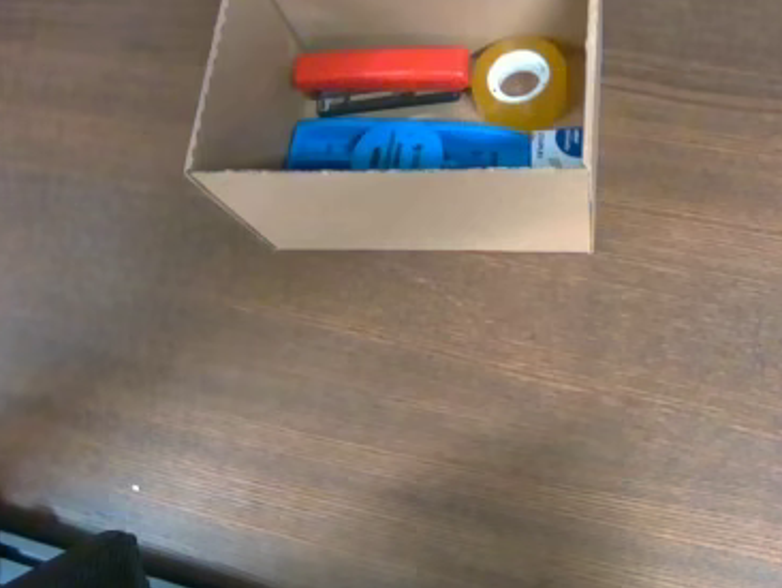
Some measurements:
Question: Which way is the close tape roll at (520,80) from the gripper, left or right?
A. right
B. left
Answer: A

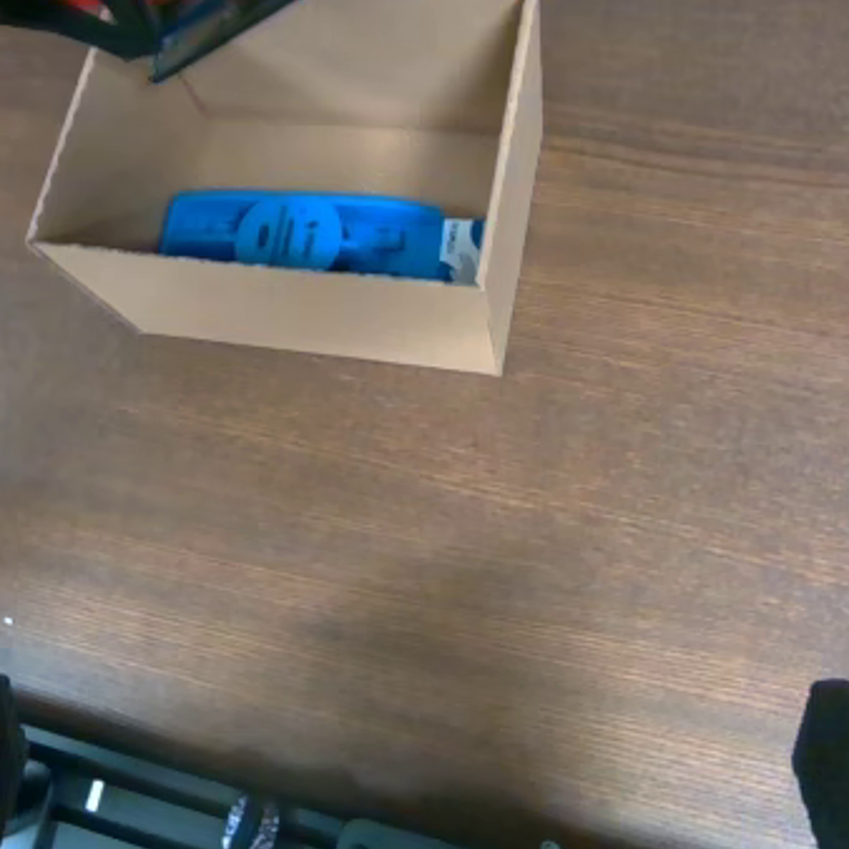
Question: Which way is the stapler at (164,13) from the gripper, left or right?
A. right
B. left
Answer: B

